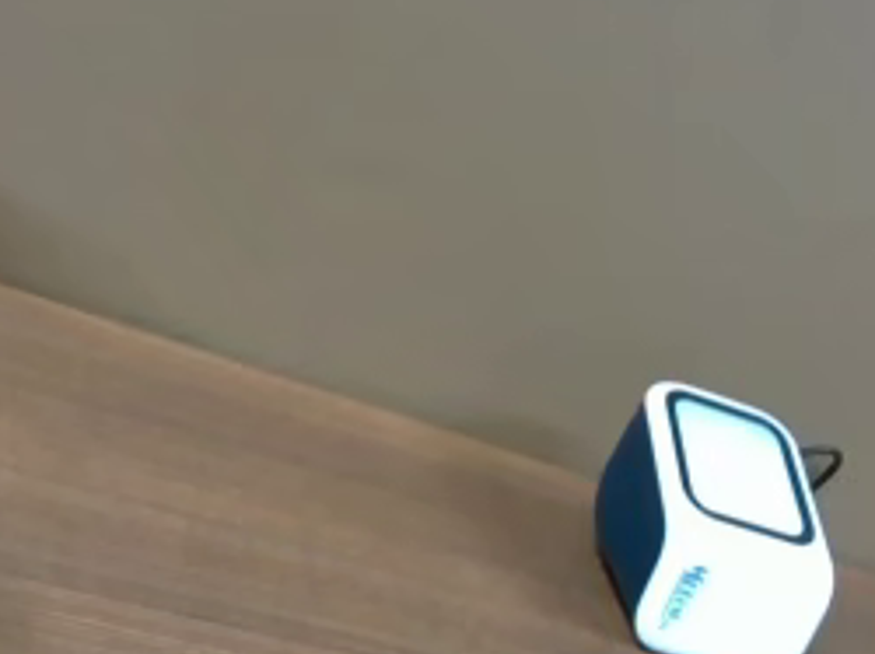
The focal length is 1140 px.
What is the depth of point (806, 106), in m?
0.562
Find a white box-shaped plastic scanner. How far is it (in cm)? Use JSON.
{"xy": [722, 533], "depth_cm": 50.1}
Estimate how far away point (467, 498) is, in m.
0.583
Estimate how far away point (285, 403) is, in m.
0.596
